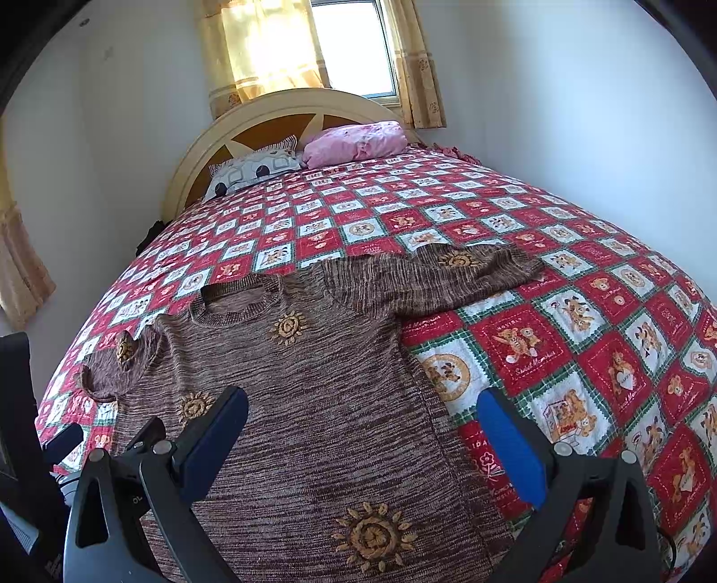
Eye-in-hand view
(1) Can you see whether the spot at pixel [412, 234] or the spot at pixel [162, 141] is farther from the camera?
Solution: spot at pixel [162, 141]
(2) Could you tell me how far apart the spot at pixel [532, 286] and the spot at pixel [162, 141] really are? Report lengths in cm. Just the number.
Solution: 215.5
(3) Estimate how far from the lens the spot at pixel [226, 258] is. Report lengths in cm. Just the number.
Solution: 55.9
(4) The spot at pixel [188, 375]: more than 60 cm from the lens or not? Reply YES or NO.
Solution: NO
